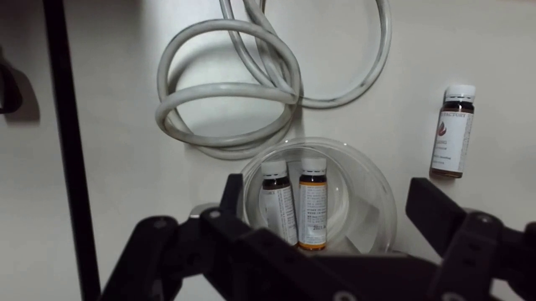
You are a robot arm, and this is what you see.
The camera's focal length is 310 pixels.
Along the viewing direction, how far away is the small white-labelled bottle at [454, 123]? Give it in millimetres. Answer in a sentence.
The camera sees the small white-labelled bottle at [454, 123] at a depth of 257 mm.
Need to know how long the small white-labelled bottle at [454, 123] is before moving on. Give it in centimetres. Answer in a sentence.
The longest side of the small white-labelled bottle at [454, 123] is approximately 7.8 cm.
